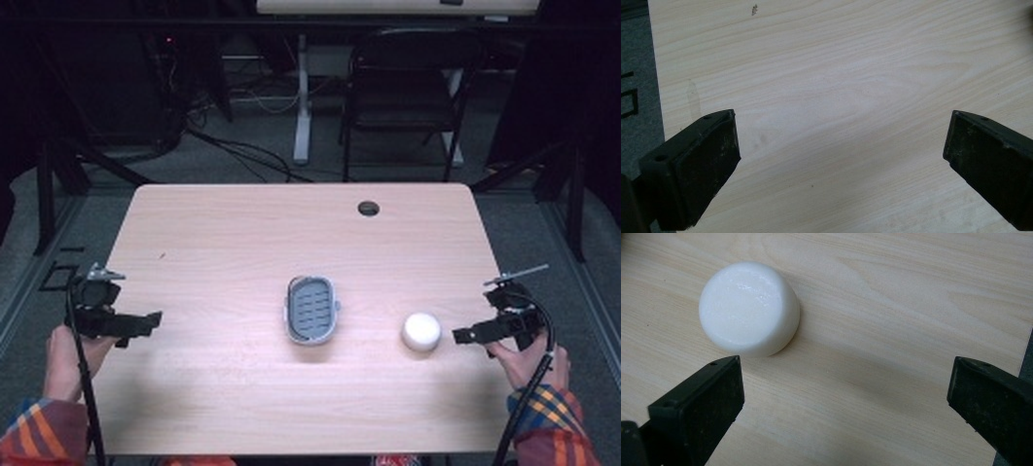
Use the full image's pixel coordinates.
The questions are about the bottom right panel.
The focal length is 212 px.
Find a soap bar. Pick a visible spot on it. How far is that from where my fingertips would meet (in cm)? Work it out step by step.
Where the fingertips would meet: pixel (843, 361), depth ≈ 11.2 cm
Soap bar: pixel (748, 308), depth ≈ 14.0 cm
Ahead = object depth − fingertip depth = 14.0 − 11.2 = 2.8 cm
Right of the fingertips ≈ -6.0 cm
Down from the fingertips ≈ -3.4 cm
Distance = √(ahead² + right² + down²) = √(2.8² + (-6.0)² + (-3.4)²) = 7.4 cm
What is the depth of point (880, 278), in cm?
16.5
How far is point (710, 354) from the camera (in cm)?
17.9
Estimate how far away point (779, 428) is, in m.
0.164
